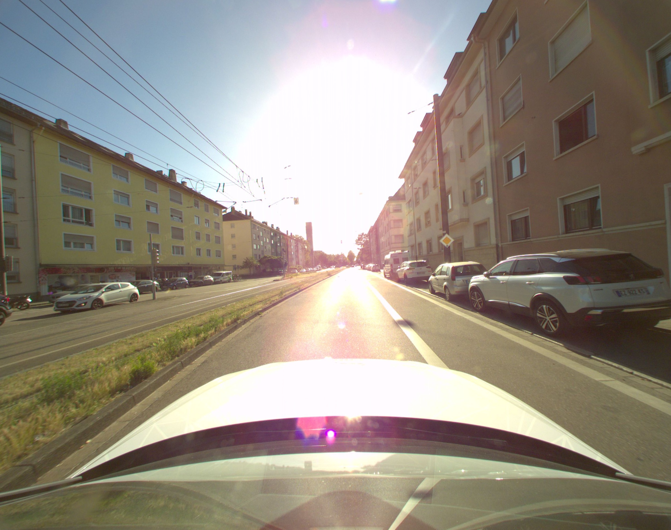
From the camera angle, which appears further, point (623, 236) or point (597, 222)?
point (597, 222)

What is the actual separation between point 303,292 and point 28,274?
24.2 metres

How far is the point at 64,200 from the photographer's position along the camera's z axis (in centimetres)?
2357

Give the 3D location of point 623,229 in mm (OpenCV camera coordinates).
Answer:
(8668, -1040, 7687)

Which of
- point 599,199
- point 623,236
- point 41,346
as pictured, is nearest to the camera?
point 41,346

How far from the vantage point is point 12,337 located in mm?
6982

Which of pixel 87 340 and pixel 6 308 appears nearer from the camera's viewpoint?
pixel 87 340

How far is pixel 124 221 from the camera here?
98.0ft

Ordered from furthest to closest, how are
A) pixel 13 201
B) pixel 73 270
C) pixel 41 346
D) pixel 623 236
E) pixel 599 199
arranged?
pixel 73 270, pixel 13 201, pixel 599 199, pixel 623 236, pixel 41 346

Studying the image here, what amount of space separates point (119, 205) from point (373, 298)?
33438 millimetres

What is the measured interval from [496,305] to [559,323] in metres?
2.03

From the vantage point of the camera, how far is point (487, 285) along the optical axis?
7060 mm

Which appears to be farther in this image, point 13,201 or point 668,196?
point 13,201

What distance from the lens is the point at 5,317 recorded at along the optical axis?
1009cm

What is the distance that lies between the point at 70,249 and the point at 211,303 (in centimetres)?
2269

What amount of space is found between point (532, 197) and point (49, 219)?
119ft

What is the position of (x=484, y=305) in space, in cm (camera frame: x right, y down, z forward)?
(424, 122, 739)

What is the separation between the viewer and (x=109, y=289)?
14.7 meters

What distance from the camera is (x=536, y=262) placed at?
18.0 feet

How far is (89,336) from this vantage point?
21.4ft

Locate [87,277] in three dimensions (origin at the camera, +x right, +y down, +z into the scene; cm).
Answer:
(-2530, 134, 2509)

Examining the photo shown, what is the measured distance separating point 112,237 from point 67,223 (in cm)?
454

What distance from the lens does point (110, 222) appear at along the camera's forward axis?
91.8 feet
